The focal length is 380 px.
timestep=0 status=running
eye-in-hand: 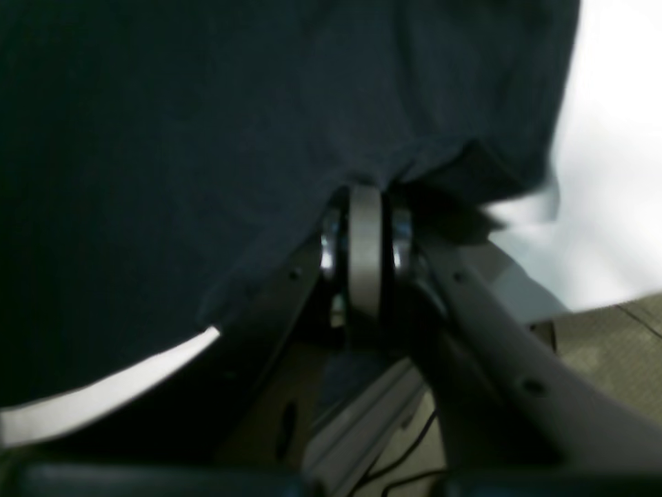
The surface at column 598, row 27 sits 13.1 centimetres from the camera.
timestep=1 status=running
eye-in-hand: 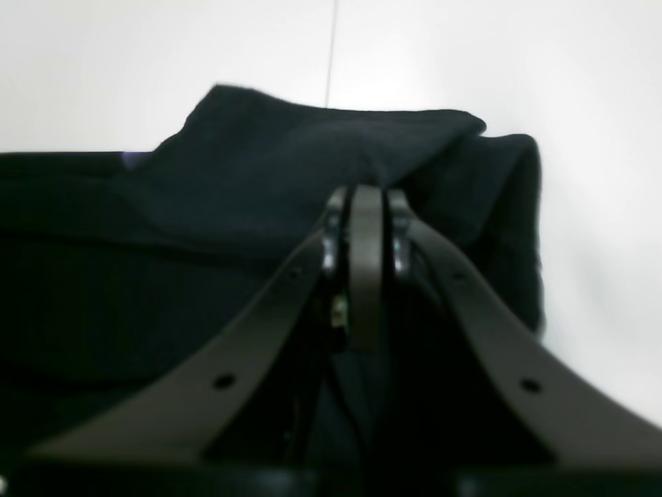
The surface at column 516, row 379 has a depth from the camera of 5.5 centimetres.
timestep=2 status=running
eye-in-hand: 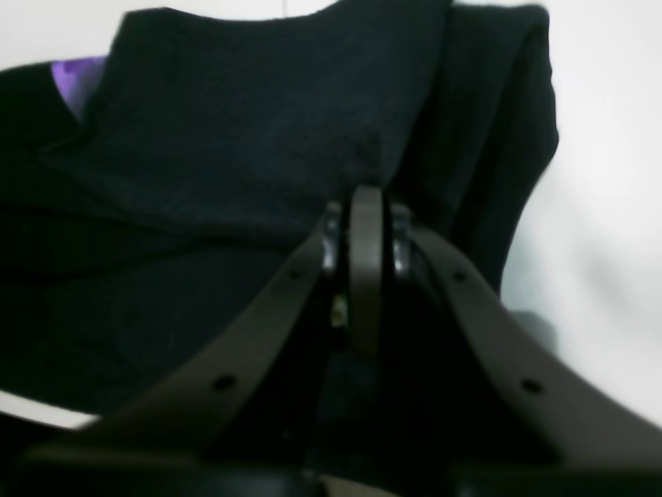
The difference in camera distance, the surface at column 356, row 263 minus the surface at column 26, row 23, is -15.9 centimetres.
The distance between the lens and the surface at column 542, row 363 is 5.8 centimetres.
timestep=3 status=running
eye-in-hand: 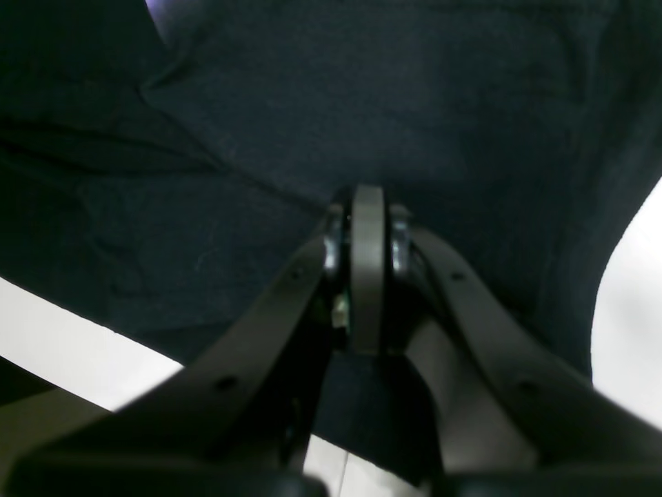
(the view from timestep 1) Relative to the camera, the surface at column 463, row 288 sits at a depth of 7.8 centimetres.
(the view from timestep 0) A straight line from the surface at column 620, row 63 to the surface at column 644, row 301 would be 77.4 centimetres long.
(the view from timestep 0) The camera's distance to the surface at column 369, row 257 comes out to 9.2 centimetres.
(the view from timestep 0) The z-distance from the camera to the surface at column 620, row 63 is 12.9 centimetres.
